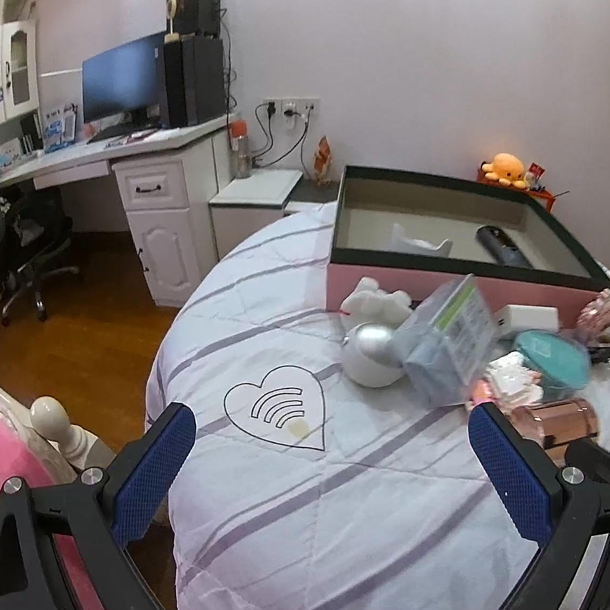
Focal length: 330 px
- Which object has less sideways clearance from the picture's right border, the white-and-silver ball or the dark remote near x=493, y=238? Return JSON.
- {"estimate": "the dark remote"}
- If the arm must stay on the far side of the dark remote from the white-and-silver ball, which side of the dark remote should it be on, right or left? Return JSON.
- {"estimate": "right"}
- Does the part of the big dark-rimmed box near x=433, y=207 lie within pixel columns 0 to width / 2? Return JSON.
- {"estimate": "no"}
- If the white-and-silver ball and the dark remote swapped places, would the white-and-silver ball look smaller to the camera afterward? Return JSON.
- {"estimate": "yes"}
